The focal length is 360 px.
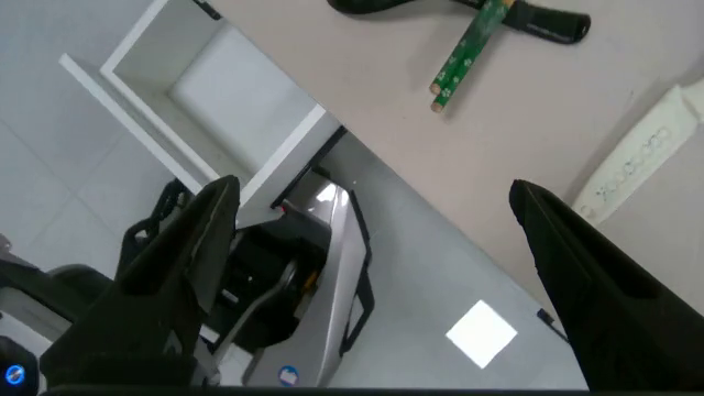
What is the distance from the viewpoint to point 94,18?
110.1 centimetres

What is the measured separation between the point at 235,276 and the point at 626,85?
2.781ft

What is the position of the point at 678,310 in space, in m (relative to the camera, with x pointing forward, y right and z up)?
(0.074, 0.067, -0.024)

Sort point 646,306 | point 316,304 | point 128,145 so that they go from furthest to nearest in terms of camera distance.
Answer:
point 128,145 → point 316,304 → point 646,306

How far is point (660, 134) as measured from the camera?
205mm

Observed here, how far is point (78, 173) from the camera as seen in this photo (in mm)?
1182

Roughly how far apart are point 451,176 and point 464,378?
3.189ft

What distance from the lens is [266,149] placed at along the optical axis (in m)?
0.684

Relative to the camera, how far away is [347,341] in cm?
88.3

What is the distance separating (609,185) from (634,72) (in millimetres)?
69

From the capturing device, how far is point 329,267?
0.852 meters

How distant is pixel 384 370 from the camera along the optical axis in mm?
1047

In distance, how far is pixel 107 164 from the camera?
116.3 centimetres

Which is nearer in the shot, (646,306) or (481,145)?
(646,306)

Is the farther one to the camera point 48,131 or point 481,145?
point 48,131

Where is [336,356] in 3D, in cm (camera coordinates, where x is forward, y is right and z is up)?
(87.1, -4.0, -38.9)

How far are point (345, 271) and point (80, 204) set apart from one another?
3.170 feet

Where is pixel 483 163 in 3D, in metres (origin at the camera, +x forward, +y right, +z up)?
(0.228, 0.083, 0.021)

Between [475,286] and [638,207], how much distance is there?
82.5 cm

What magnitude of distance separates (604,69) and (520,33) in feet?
0.175

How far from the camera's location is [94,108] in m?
1.149

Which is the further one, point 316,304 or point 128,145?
point 128,145

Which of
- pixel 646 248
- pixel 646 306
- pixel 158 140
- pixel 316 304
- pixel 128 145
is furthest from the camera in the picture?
pixel 128 145
